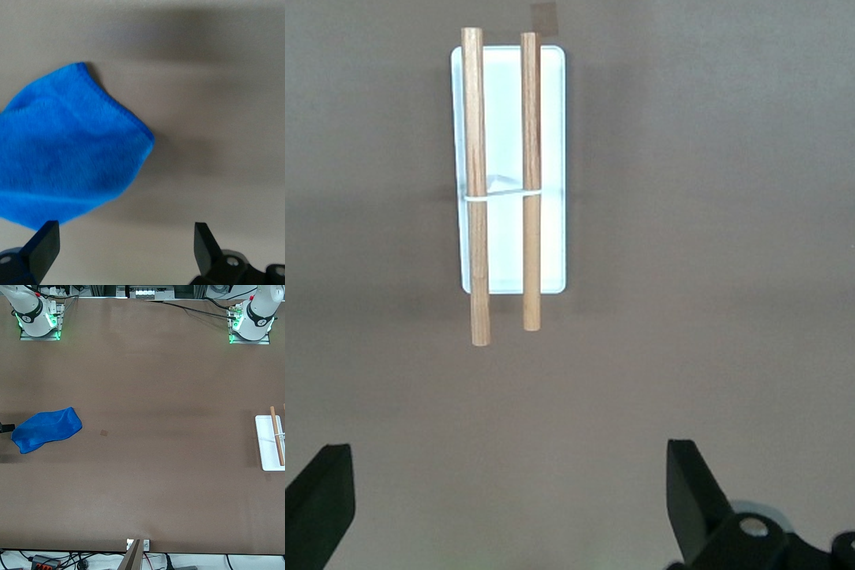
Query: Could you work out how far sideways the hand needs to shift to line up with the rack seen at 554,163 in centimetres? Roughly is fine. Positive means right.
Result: +2
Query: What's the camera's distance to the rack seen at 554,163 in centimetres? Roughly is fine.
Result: 51
